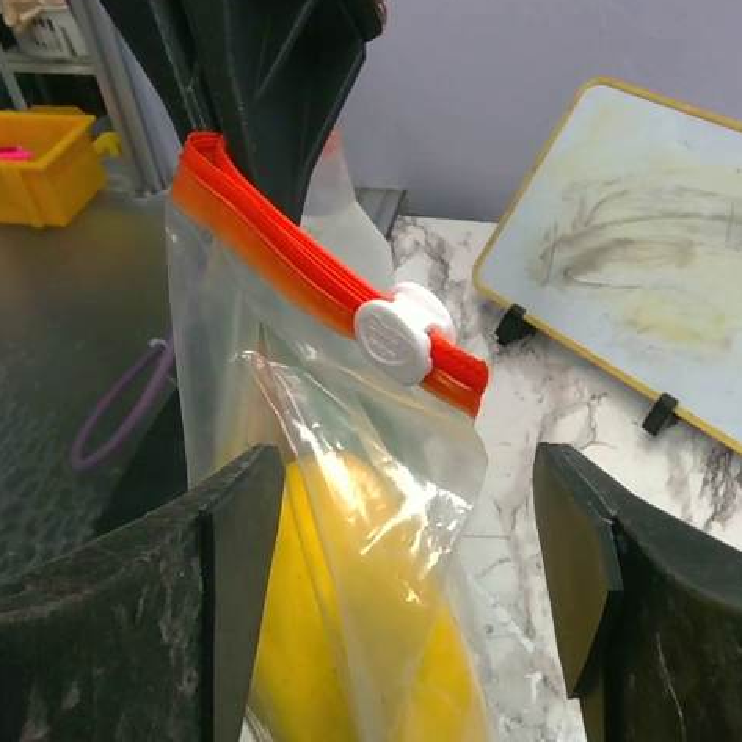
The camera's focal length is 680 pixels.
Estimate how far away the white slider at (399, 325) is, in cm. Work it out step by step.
True span: about 1.5 cm
Edge pixels: (373, 299), (431, 357)
Span in the image = sqrt((431 - 373)^2 + (357 - 299)^2) = 82 px
Distance from the camera = focal length * true span / span in the image = 680 * 1.5 / 82 = 12.4 cm
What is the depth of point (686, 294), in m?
0.51
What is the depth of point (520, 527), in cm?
45.9
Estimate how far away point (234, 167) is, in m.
0.16
